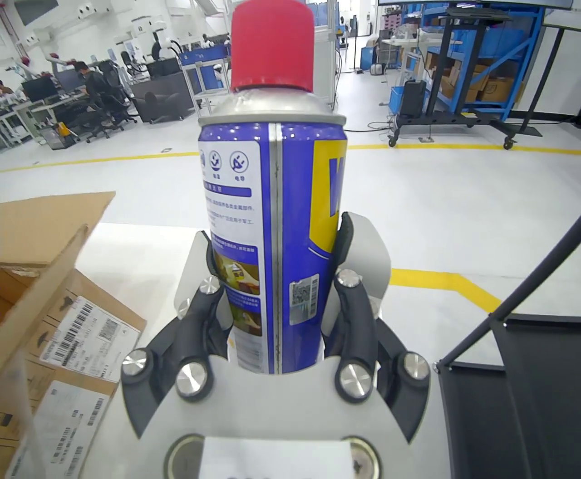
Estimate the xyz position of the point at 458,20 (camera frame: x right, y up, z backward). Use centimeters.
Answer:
(139.4, 162.8, -142.7)

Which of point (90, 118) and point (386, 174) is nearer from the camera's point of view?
point (386, 174)

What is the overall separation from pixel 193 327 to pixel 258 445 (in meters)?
0.039

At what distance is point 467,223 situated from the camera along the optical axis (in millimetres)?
1167

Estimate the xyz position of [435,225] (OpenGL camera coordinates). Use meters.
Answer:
(0.909, 0.040, -1.201)

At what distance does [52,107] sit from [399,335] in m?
5.331

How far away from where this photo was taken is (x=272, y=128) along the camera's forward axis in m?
0.072

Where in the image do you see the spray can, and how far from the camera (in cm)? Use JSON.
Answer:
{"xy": [272, 219], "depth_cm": 8.2}

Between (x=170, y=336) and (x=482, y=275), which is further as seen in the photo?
(x=482, y=275)

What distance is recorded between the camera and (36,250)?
0.869ft

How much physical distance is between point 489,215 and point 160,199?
7.808 ft

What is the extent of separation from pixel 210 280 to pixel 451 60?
10.999ft

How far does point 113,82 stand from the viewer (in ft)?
12.118

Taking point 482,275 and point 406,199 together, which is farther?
point 406,199

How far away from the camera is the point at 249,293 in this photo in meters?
0.097

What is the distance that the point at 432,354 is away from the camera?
2.475 ft

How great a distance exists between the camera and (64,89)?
3.418 meters

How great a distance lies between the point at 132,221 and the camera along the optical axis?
1701mm
